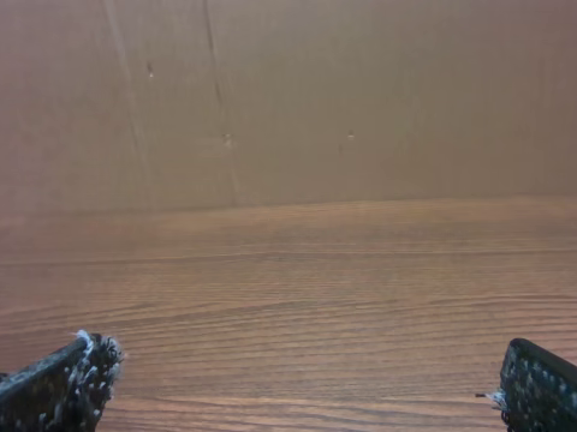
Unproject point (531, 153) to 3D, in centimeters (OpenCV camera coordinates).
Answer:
(36.4, -9.5, 55.7)

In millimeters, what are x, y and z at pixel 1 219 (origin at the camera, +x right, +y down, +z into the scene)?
(-507, 5, 722)

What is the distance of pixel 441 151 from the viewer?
57.7 centimetres

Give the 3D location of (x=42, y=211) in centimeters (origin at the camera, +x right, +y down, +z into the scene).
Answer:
(-43.5, -0.8, 71.8)

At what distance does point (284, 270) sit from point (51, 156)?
46.8cm

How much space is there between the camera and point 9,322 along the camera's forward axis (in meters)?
0.436

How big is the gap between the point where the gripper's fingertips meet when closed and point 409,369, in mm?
252

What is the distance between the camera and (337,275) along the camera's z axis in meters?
0.444

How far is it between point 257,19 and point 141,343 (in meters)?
0.434

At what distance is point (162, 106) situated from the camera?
608 millimetres

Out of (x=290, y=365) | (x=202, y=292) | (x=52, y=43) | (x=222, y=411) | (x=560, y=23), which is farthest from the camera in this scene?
(x=52, y=43)

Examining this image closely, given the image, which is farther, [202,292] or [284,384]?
[202,292]

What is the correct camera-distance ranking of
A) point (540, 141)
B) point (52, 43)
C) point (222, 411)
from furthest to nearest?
point (52, 43) → point (540, 141) → point (222, 411)

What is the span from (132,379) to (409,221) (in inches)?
15.20

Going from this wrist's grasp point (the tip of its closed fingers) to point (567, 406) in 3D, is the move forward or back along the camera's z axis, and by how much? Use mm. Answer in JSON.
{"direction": "back", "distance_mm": 25}

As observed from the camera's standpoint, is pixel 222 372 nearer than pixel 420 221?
Yes

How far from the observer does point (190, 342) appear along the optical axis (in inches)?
14.67

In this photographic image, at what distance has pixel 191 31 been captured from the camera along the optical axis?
55.7cm

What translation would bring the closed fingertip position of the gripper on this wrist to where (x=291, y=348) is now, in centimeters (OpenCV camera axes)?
(-0.3, 8.4, 25.5)

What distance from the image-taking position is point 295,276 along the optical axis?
452 mm

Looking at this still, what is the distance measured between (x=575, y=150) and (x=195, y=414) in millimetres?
606

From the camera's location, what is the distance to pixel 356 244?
1.645ft

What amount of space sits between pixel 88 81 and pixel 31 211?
27.5 cm

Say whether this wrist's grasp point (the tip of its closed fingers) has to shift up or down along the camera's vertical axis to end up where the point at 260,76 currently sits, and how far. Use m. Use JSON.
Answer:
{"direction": "up", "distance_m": 0.238}

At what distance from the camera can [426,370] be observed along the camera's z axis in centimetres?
30.8

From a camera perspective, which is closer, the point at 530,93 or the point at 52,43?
the point at 530,93

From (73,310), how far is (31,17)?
433mm
